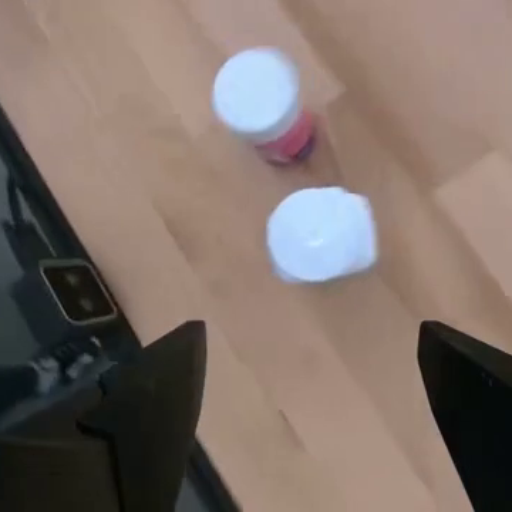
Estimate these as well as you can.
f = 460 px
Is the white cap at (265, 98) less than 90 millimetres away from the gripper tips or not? No.
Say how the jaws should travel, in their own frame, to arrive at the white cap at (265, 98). 15 millimetres left; 51 millimetres up; 122 millimetres forward.
